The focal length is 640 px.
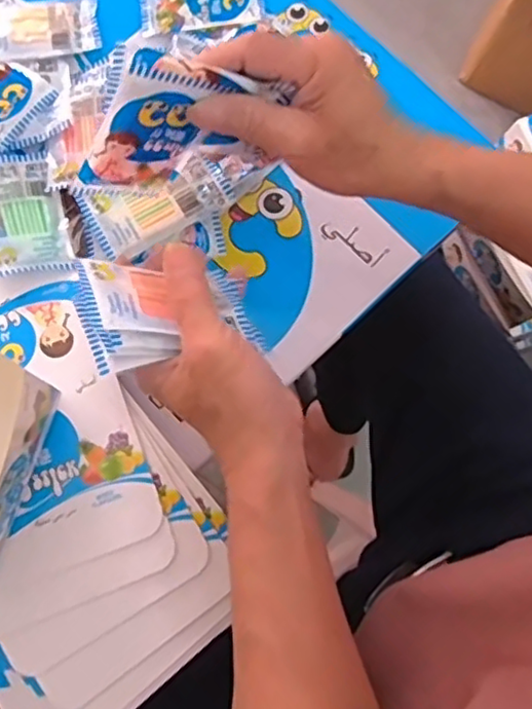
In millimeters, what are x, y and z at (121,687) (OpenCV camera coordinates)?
(-91, 204, 399)

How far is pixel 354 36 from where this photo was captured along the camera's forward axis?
540mm

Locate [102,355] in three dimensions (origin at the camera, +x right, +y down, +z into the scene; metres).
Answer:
(-0.091, 0.000, 0.345)

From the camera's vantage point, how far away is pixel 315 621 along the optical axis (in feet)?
1.14

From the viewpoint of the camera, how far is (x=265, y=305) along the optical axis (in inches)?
19.27

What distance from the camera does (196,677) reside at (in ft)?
1.74

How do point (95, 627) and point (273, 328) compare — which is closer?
point (95, 627)

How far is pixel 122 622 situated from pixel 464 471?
0.30 m

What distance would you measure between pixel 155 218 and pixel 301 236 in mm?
117

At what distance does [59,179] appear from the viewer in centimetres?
46.0

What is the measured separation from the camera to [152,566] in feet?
1.34

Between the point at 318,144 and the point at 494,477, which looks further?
the point at 494,477

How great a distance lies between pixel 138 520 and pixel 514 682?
0.21 m

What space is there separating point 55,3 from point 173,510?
1.384 feet

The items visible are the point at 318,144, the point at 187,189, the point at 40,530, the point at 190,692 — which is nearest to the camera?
the point at 318,144

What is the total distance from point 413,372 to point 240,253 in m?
0.21

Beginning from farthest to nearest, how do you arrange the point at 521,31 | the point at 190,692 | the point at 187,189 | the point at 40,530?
the point at 521,31 → the point at 190,692 → the point at 187,189 → the point at 40,530

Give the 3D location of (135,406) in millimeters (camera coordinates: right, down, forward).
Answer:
(-91, 35, 429)

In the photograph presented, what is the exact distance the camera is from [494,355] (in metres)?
0.63

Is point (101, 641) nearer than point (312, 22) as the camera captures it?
Yes

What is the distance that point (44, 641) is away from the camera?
0.39 meters

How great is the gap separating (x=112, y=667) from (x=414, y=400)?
335 mm

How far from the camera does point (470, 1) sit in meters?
1.28
